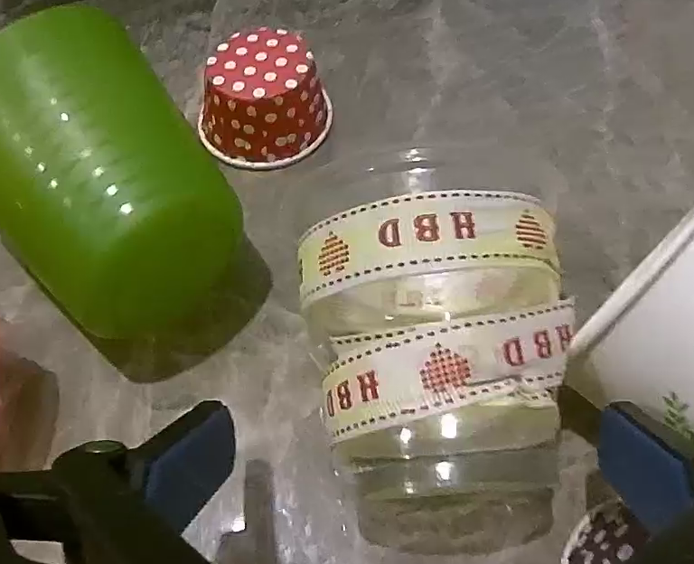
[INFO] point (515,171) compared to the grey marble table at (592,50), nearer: Point (515,171)
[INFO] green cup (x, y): (89,166)
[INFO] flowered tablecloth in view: N
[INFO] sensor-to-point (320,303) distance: 14.9 cm
